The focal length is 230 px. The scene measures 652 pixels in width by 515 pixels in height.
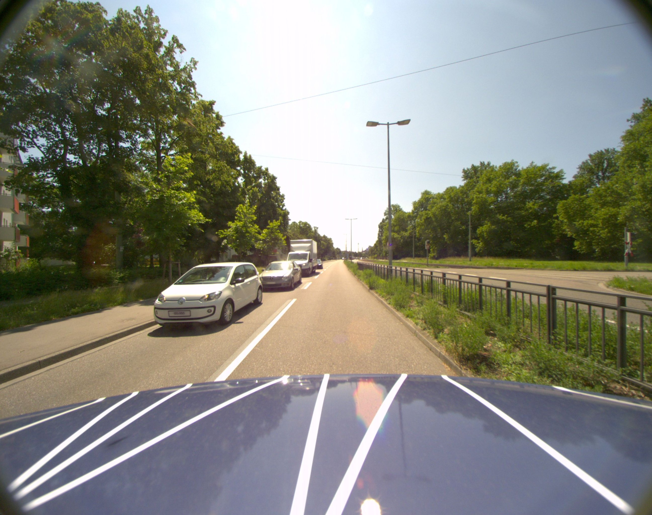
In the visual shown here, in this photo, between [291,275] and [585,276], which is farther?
[585,276]

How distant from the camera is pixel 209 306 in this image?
5222 millimetres

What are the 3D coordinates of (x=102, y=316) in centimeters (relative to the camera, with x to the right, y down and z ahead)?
(-637, 159, 648)

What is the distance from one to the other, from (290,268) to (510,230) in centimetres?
6338

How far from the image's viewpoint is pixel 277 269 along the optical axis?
1305cm

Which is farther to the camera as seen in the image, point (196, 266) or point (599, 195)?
point (599, 195)

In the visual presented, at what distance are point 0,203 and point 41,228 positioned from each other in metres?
30.8

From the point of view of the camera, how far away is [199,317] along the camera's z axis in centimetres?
486

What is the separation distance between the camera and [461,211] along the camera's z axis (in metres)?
63.2

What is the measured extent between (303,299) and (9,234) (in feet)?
92.1

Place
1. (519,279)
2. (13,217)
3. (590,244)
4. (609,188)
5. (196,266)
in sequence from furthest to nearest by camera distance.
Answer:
(590,244), (609,188), (13,217), (196,266), (519,279)

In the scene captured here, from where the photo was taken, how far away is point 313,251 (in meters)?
21.7

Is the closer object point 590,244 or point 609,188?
point 609,188

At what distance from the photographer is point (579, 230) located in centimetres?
3531

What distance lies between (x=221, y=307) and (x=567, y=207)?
52277 mm

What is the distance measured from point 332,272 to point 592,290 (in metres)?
17.9

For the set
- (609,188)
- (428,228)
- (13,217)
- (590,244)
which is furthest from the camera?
(428,228)

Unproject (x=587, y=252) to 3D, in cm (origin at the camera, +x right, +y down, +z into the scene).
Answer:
(4944, -137, 4355)

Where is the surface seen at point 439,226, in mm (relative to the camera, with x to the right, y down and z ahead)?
(32136, -9665, 65570)

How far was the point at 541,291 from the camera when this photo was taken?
34.1 ft

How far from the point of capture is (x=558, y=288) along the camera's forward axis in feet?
37.0

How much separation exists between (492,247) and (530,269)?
3464 cm

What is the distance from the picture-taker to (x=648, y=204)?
89.9 ft
